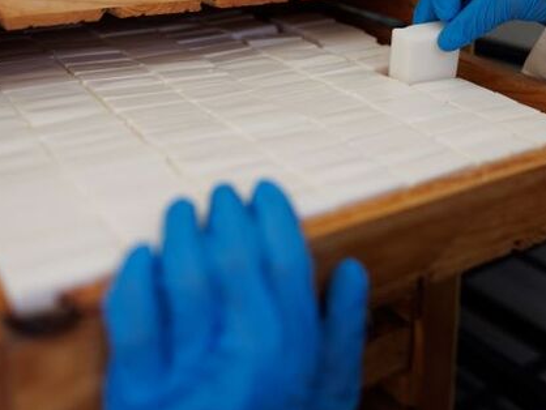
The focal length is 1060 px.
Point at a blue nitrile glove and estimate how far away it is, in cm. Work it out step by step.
Location: (233, 332)
Edges: (105, 400), (363, 269)
Apparent size = √((363 − 105)² + (400 − 269)²) = 289 px
Actual size ≈ 13.0 cm
Depth = focal length × actual size ÷ apparent size = 1060 × 13.0 ÷ 289 = 47.7 cm
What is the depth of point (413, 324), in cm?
70.7
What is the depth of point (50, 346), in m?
0.444
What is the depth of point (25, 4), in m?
0.598
